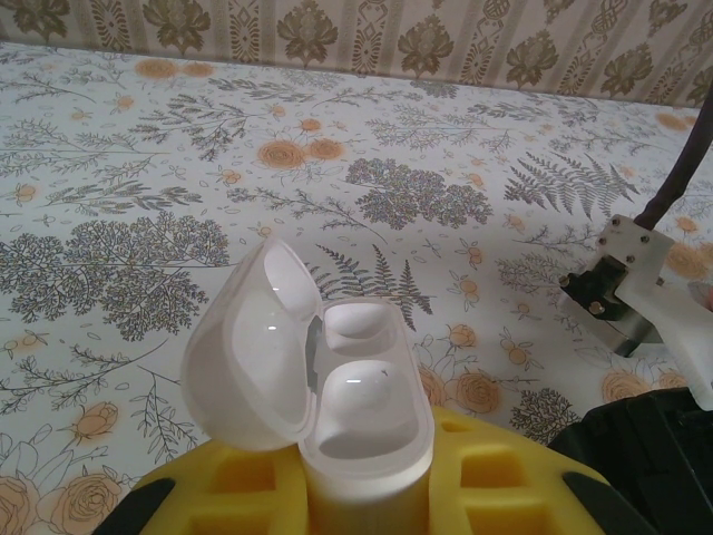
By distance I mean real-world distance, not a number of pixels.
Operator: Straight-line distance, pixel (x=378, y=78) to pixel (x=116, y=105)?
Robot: 27.6 cm
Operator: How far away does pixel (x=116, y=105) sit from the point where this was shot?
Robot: 39.6 cm
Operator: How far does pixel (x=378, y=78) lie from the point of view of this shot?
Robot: 50.1 cm
